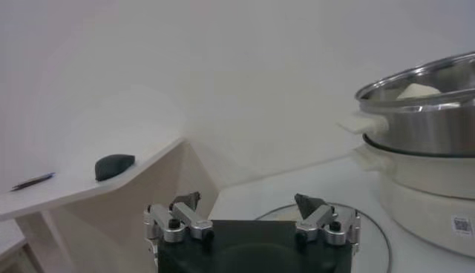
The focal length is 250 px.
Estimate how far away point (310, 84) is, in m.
0.679
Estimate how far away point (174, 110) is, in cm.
76.6
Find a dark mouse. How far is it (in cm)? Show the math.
Position in the image: (113, 164)
Endpoints: (95, 171), (134, 158)
Size in the image = √((134 - 95)² + (171 - 158)²) = 41 px
Real size ≈ 8.8 cm
Distance = focal length · real size / size in the image = 250 · 8.8 / 41 = 53.7 cm
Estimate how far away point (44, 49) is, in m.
0.775
